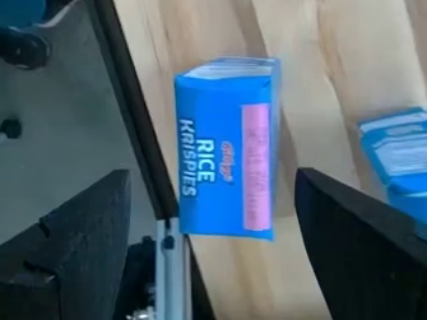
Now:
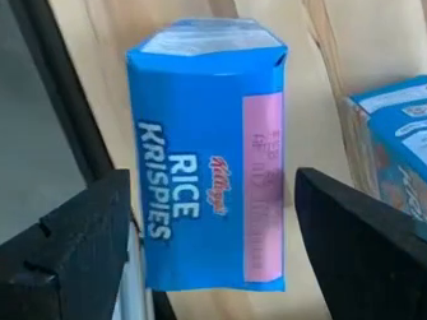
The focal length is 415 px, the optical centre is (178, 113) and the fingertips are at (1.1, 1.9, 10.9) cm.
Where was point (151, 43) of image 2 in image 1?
[191, 72]
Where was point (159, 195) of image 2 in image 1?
[190, 166]
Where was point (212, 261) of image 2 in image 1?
[222, 214]
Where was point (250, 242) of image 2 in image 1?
[247, 201]
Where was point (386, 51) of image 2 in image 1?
[388, 87]
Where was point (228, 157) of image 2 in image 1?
[233, 143]
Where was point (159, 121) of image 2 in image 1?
[192, 118]
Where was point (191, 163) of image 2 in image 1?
[210, 145]
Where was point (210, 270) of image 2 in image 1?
[221, 220]
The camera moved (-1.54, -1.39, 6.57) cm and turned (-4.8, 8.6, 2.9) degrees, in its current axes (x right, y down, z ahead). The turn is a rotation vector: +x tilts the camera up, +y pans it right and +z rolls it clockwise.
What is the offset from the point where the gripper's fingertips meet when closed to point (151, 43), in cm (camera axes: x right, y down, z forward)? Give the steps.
Match in image 1: (191, 72)
Lens distortion: small
Corrected for the turn = (191, 72) rotated by (4.8, -8.6, -2.9) degrees = (125, 37)
Parallax in x = 125 - 151 = -26 px
Pixels from centre = 125 - 178 = -53 px
Depth = (focal length * move right - pixels from centre * move ahead) / parallax = (415 * (-1.54) - (-53) * 6.57) / (-26) = (-639.1 - (-348.21)) / (-26) = -290.89 / (-26) = 11.2 cm
Right of the camera = (x - centre x) * depth / focal length = (151 - 178) * 11.2 / 415 = -0.7 cm
Down from the camera = (y - centre y) * depth / focal length = (43 - 113) * 11.2 / 415 = -1.9 cm
From the fingertips = (right, down, depth) - fingertips = (-0.7, -1.9, 11.2) - (1.1, 1.9, 10.9) = (-1.8, -3.8, 0.3) cm
Between the fingers? no
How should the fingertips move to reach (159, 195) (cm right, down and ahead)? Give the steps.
Match in image 1: (190, 166)
Lens distortion: small
Corrected for the turn = (190, 166) rotated by (4.8, -8.6, -2.9) degrees = (129, 132)
Parallax in y = 132 - 195 = -63 px
Pixels from centre = 132 - 113 = 19 px
Depth = (focal length * move down - pixels from centre * move ahead) / parallax = (415 * (-1.39) - 19 * 6.57) / (-63) = (-576.85 - 124.83) / (-63) = -701.68 / (-63) = 11.1 cm
Right of the camera = (x - centre x) * depth / focal length = (159 - 178) * 11.1 / 415 = -0.5 cm
Down from the camera = (y - centre y) * depth / focal length = (195 - 113) * 11.1 / 415 = 2.2 cm
From the fingertips = (right, down, depth) - fingertips = (-0.5, 2.2, 11.1) - (1.1, 1.9, 10.9) = (-1.6, 0.3, 0.2) cm
Between the fingers? yes
